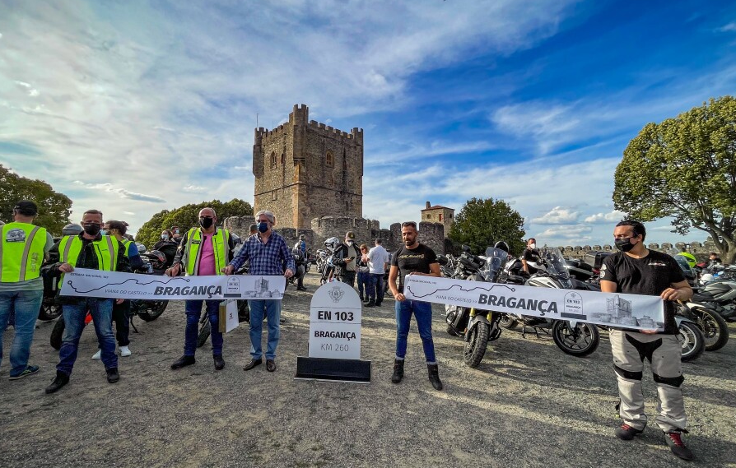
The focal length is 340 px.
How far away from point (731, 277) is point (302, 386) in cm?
871

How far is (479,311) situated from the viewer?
16.0ft

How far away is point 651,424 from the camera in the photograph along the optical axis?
10.5ft

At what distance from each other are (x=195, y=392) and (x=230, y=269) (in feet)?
4.56

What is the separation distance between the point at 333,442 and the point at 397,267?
2019 mm

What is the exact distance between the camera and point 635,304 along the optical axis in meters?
3.03

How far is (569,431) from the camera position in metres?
3.01

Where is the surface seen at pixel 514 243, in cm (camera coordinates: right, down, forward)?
(1534, 100, 3644)

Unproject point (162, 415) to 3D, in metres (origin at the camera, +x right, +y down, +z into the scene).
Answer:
(-1.80, 1.59, 2.90)

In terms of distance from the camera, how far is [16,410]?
287 cm

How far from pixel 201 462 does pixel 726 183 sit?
25.3 metres

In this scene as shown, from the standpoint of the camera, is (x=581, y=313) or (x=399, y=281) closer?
(x=581, y=313)

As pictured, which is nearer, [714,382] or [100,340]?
[100,340]

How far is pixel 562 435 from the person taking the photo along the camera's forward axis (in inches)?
116

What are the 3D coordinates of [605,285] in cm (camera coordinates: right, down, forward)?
(219, 48, 324)

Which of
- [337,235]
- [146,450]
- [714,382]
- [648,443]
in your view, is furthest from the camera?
[337,235]

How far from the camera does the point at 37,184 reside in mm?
30451

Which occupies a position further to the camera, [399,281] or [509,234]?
[509,234]

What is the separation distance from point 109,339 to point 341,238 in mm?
20282

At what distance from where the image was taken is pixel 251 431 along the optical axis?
8.95 ft

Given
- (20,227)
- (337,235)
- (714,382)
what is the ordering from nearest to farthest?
(20,227)
(714,382)
(337,235)

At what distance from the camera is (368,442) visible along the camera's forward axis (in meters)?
2.66

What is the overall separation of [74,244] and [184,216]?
4385cm
